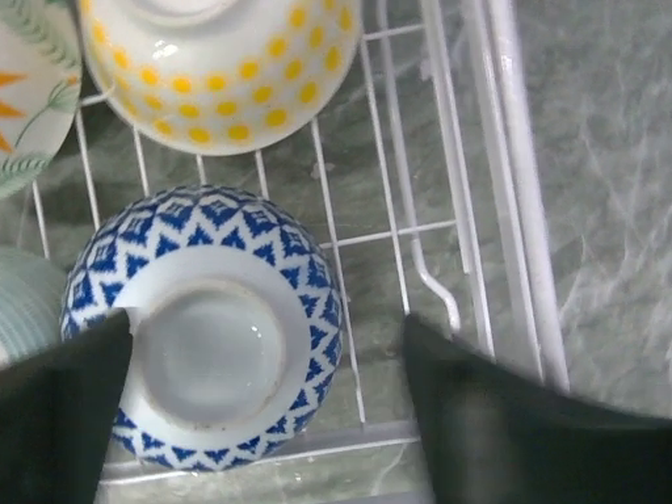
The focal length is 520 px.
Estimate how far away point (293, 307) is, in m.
0.177
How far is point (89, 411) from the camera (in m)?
0.112
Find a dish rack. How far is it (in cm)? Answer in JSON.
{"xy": [509, 103], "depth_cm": 12.6}
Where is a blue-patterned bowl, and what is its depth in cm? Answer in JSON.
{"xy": [225, 285], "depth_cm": 16.4}
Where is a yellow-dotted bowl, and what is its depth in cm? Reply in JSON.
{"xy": [221, 43], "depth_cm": 17.5}
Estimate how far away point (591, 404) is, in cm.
8.0
